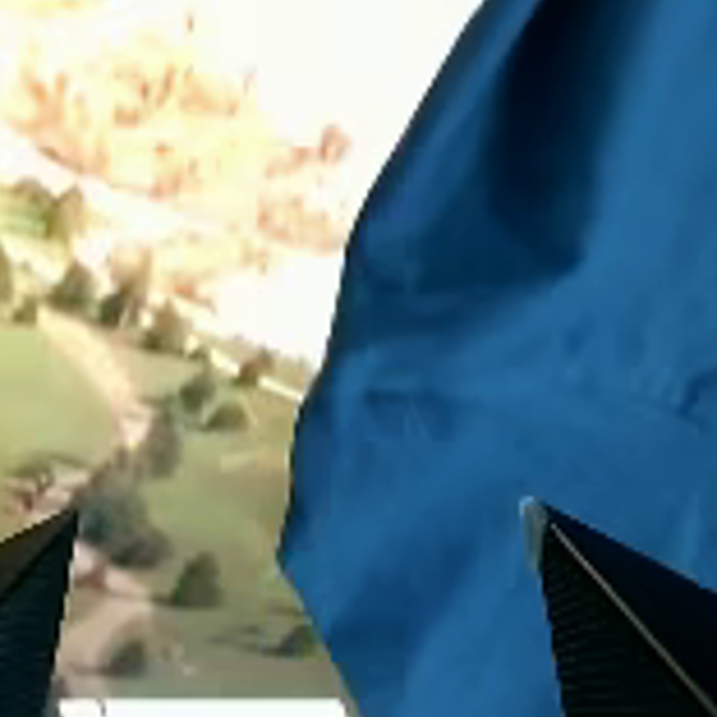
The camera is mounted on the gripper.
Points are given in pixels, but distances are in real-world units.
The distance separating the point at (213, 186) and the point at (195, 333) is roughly 4 cm.
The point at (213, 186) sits 30 cm from the camera.
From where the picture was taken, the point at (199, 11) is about 28 cm away.
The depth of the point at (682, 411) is 39 cm.
